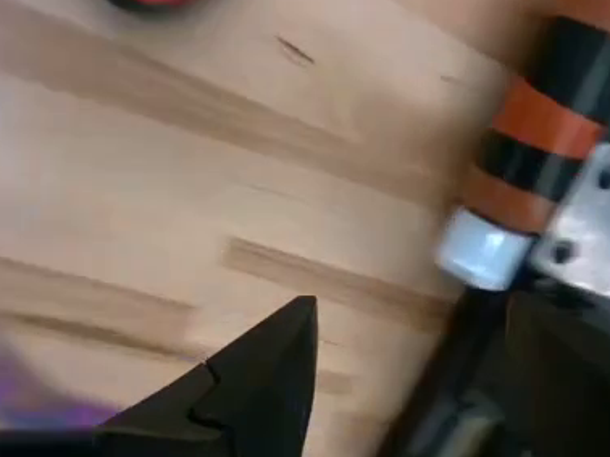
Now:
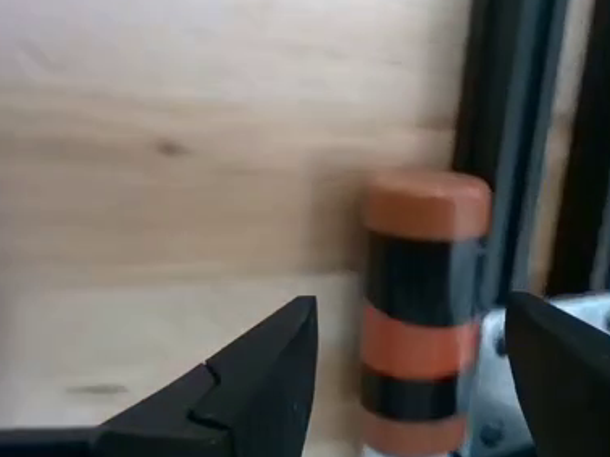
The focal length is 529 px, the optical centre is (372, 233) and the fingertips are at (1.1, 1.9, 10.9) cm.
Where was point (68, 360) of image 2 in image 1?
[288, 14]
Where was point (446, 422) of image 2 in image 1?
[539, 197]
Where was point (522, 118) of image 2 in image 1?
out of view
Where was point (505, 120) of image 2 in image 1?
out of view
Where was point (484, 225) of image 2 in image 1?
out of view
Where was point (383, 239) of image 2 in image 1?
[554, 18]
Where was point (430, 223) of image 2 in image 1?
[600, 13]
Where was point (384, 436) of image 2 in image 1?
[484, 191]
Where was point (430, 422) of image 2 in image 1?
[526, 190]
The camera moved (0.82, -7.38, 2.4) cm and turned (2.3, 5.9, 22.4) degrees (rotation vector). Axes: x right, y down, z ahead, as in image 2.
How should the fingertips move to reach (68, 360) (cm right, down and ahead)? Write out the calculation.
Same point in image 1: (288, 14)
Lens distortion: small
Without the rotation = (288, 14) rotated by (-2.3, -5.9, -22.4) degrees = (159, 91)
Disparity in y = 91 - 360 = -269 px
Pixels from centre = 91 - 233 = -142 px
Depth = (focal length * move down - pixels from centre * move ahead) / disparity = (529 * (-7.38) - (-142) * 2.4) / (-269) = (-3904.02 - (-340.8)) / (-269) = -3563.22 / (-269) = 13.2 cm
Right of the camera = (x - centre x) * depth / focal length = (68 - 372) * 13.2 / 529 = -7.6 cm
Down from the camera = (y - centre y) * depth / focal length = (360 - 233) * 13.2 / 529 = 3.2 cm
From the fingertips = (right, down, depth) - fingertips = (-7.6, 3.2, 13.2) - (1.1, 1.9, 10.9) = (-8.7, 1.3, 2.3) cm
Would the fingertips close on that exact spot? no
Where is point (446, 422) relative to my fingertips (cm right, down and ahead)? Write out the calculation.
Same point in image 1: (539, 197)
Lens distortion: small
Without the rotation = (539, 197) rotated by (-2.3, -5.9, -22.4) degrees = (460, 170)
Disparity in y = 170 - 422 = -252 px
Pixels from centre = 170 - 233 = -63 px
Depth = (focal length * move down - pixels from centre * move ahead) / disparity = (529 * (-7.38) - (-63) * 2.4) / (-252) = (-3904.02 - (-151.2)) / (-252) = -3752.82 / (-252) = 14.9 cm
Right of the camera = (x - centre x) * depth / focal length = (446 - 372) * 14.9 / 529 = 2.1 cm
Down from the camera = (y - centre y) * depth / focal length = (422 - 233) * 14.9 / 529 = 5.3 cm
From the fingertips = (right, down, depth) - fingertips = (2.1, 5.3, 14.9) - (1.1, 1.9, 10.9) = (1.0, 3.4, 4.0) cm
Would the fingertips close on that exact spot? no
